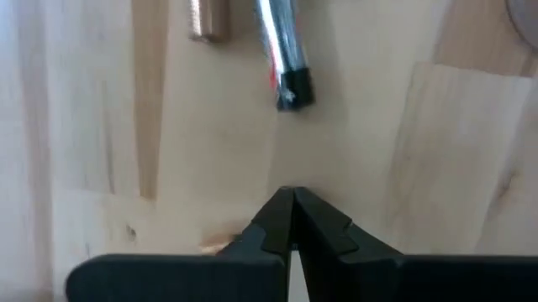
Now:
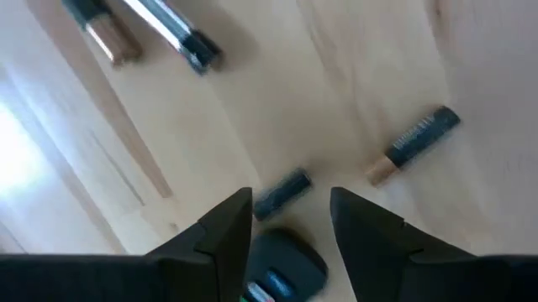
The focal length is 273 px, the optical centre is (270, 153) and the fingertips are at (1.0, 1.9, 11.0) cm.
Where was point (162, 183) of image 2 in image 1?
[150, 181]
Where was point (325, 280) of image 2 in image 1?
out of view
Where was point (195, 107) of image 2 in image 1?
[244, 129]
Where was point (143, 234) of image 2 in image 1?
[87, 222]
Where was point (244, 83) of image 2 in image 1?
[310, 137]
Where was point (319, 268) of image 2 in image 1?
out of view
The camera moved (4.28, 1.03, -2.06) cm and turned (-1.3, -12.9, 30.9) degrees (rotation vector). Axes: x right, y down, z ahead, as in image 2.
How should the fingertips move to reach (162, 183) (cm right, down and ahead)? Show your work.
In image 1: (150, 181)
Lens distortion: small
Corrected for the turn = (150, 181) rotated by (1.3, 12.9, -30.9) degrees = (242, 212)
Parallax in x = 242 - 162 = 80 px
Pixels from centre = 242 - 270 = -28 px
Depth = (focal length * move right - pixels from centre * move ahead) / parallax = (273 * 4.28 - (-28) * (-2.06)) / 80 = (1168.44 - 57.68) / 80 = 1110.76 / 80 = 13.9 cm
Right of the camera = (x - centre x) * depth / focal length = (162 - 270) * 13.9 / 273 = -5.5 cm
Down from the camera = (y - centre y) * depth / focal length = (183 - 153) * 13.9 / 273 = 1.5 cm
Offset = (right, down, depth) - fingertips = (-5.5, 1.5, 13.9) - (1.0, 1.9, 11.0) = (-6.5, -0.4, 2.9) cm
Is that point where the fingertips would close? no
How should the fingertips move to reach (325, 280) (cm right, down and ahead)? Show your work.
In image 1: out of view, so can't triangulate
Estimated depth ~ 13.0 cm
Right of the camera = (x - centre x) * depth / focal length = (325 - 270) * 13.0 / 273 = 2.6 cm
Down from the camera = (y - centre y) * depth / focal length = (280 - 153) * 13.0 / 273 = 6.0 cm
Offset = (right, down, depth) - fingertips = (2.6, 6.0, 13.0) - (1.0, 1.9, 11.0) = (1.6, 4.1, 2.0) cm
Is that point where the fingertips would close? no
